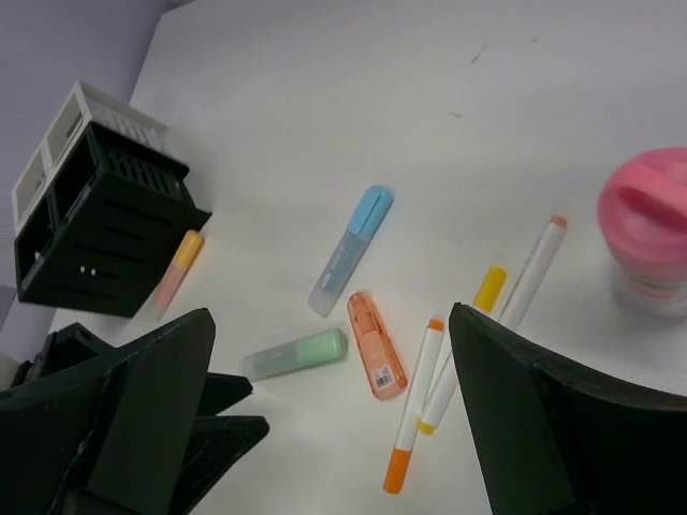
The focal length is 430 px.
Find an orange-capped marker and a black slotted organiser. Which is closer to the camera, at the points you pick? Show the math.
Orange-capped marker: at (421, 381), depth ≈ 29.1 cm
Black slotted organiser: at (97, 246), depth ≈ 44.7 cm
Depths: 29.1 < 44.7
Answer: orange-capped marker
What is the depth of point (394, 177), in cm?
35.7
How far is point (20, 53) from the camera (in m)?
0.632
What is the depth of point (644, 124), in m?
0.255
